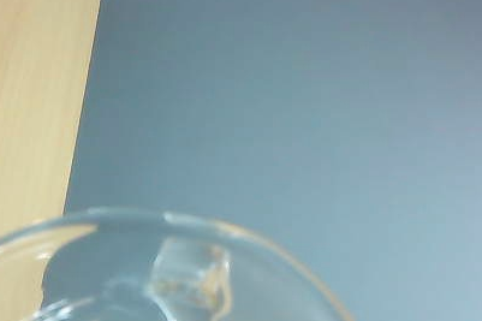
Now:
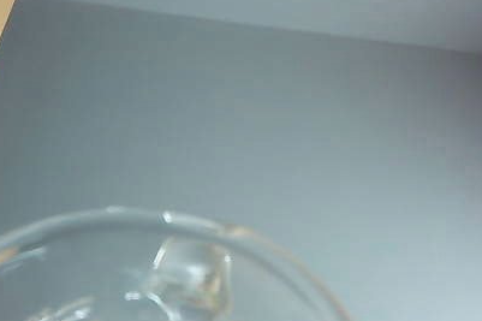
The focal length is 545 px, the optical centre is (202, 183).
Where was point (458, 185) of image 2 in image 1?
out of view
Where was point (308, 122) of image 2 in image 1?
[419, 52]
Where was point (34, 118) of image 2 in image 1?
[140, 105]
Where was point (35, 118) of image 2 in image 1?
[141, 105]
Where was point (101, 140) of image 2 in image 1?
[206, 113]
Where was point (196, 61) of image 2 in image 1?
[287, 15]
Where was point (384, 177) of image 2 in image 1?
out of view
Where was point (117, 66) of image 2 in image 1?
[209, 38]
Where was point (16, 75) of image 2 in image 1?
[116, 67]
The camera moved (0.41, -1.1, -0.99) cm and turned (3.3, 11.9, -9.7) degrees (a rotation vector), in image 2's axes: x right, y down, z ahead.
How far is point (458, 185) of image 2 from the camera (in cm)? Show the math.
Same point in image 1: out of view, so can't triangulate
Estimated depth: about 205.1 cm
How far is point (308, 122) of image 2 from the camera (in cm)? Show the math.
Same point in image 1: (419, 52)
Lens distortion: small
With the camera's turn undone = (419, 52) rotated by (-3.3, -11.9, 9.7) degrees = (310, 118)
Parallax in y = 118 - 122 = -4 px, too small to triangulate
Estimated depth: about 219.5 cm
